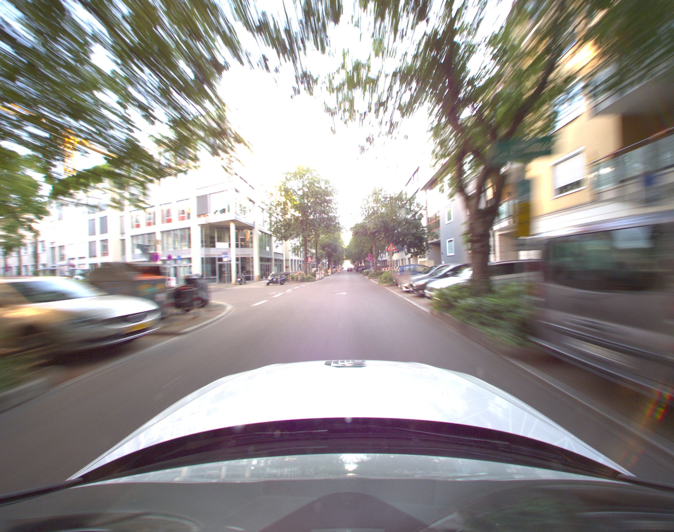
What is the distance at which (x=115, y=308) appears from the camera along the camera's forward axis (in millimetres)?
4807

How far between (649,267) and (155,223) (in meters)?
42.8

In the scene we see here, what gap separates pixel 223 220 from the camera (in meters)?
25.8

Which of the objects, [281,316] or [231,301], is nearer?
[281,316]

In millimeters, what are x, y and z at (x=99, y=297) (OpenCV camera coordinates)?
(-5154, 694, 5373)

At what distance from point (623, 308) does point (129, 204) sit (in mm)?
10501

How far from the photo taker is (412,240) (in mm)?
17822

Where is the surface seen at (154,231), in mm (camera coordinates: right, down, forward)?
(-22462, -3963, 30203)

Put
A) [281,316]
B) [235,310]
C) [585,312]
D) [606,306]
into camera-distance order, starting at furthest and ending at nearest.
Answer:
[235,310], [281,316], [585,312], [606,306]

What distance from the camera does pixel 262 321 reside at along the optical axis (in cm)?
741

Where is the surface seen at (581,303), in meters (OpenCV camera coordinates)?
(2.69, 0.43, 2.83)

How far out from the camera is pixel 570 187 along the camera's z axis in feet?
35.9

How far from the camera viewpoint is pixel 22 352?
13.6 ft

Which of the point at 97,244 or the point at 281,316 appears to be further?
the point at 97,244

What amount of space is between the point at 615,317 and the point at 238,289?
823 inches

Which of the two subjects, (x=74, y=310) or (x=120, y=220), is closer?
(x=74, y=310)

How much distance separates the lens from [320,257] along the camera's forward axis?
4879 cm

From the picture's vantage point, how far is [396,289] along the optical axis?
1626 centimetres

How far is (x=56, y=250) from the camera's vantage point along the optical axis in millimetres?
40637

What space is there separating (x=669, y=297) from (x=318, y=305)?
869 cm

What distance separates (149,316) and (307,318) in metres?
3.74

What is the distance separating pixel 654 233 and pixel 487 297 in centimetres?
330

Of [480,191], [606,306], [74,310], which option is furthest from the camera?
[480,191]
